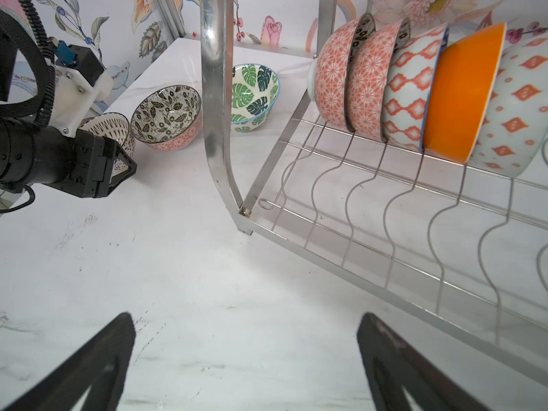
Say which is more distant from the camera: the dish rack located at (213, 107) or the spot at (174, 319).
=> the spot at (174, 319)
